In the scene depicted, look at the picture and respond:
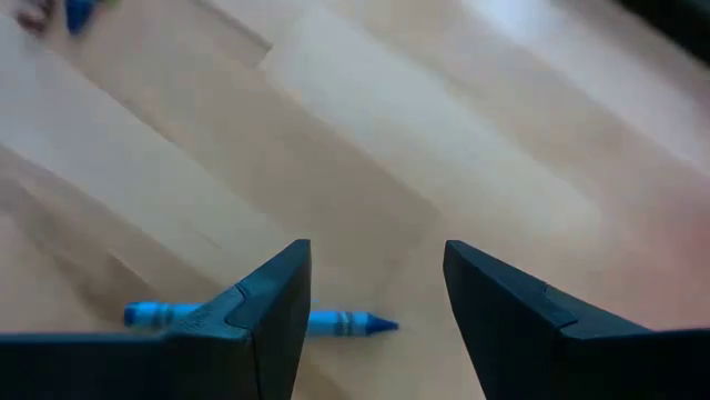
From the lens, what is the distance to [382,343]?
0.134 meters

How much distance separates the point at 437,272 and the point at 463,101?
0.075m

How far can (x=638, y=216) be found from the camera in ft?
0.511

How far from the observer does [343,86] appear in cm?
15.4

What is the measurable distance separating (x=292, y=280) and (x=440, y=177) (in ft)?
0.301

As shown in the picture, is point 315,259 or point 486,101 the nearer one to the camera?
point 315,259

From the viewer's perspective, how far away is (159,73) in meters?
0.147

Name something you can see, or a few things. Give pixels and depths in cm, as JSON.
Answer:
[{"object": "blue crayon", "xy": [337, 323], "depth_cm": 13.0}]

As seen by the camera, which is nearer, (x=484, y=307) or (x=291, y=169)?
(x=484, y=307)

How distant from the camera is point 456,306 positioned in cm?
9.8

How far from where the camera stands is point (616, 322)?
2.43 inches

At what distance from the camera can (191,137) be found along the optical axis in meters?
0.143

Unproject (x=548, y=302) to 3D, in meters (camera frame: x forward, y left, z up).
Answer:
(0.068, -0.037, -0.020)

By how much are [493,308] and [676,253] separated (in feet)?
0.432

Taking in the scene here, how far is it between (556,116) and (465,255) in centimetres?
10.7

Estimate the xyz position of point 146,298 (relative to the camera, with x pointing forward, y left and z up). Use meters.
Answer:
(0.129, 0.074, -0.036)

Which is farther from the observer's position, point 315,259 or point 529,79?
point 529,79

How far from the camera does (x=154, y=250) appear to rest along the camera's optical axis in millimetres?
133
